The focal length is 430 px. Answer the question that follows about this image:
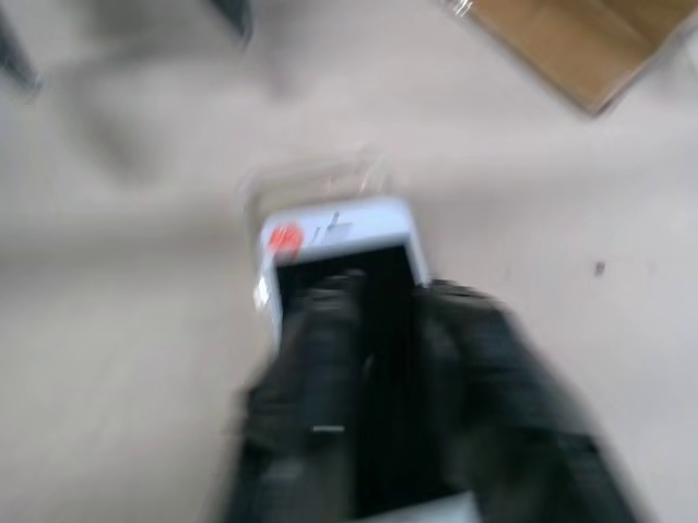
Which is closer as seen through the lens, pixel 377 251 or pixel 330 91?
pixel 377 251

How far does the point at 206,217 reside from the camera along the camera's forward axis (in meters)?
0.164

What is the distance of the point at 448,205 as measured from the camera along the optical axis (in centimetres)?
17.4

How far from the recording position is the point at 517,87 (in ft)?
0.644

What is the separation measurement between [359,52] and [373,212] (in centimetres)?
9.2

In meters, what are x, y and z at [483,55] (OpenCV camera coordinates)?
(0.063, -0.096, 0.200)

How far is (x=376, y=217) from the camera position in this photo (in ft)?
0.480

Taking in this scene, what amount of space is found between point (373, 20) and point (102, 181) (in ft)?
0.459

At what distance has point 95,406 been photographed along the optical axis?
139mm

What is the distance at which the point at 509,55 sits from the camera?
0.205m

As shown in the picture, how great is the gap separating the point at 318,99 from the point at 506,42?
9.3 cm

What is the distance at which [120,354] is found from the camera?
14.5 cm

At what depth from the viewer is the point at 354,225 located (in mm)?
145

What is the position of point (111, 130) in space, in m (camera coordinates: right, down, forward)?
(-0.096, -0.053, 0.171)

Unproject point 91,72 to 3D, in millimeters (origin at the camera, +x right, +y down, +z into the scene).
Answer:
(-108, -80, 178)

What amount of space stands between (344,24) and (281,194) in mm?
92

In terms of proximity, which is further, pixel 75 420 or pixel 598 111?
pixel 598 111

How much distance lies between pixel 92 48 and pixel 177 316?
125 mm

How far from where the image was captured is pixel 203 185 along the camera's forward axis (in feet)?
0.551

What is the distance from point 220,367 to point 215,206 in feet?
0.200

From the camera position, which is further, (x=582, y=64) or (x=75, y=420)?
(x=582, y=64)
